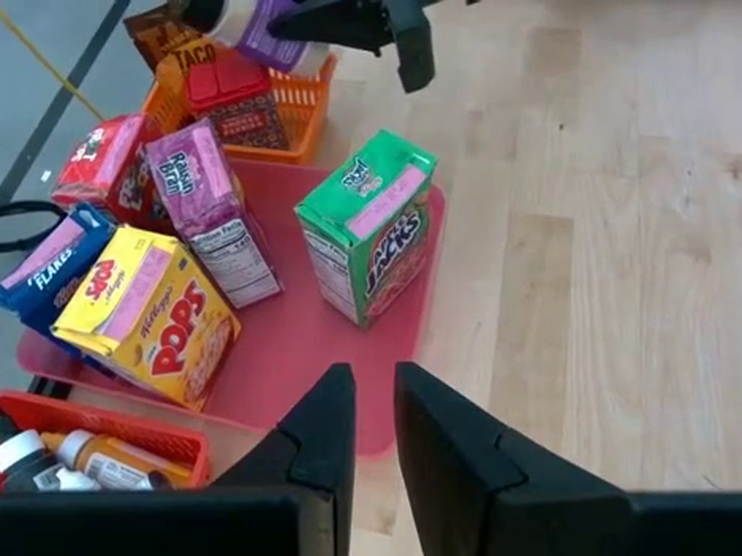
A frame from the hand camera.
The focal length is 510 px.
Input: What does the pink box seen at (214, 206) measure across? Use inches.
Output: Approximately 1.6in
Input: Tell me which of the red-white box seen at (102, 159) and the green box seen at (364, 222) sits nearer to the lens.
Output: The green box
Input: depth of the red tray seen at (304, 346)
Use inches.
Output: Approximately 14.7in
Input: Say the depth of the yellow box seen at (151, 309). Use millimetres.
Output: Approximately 274mm
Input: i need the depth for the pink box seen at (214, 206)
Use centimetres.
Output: Approximately 28.6cm
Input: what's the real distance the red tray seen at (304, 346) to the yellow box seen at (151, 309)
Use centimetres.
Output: Approximately 13.1cm
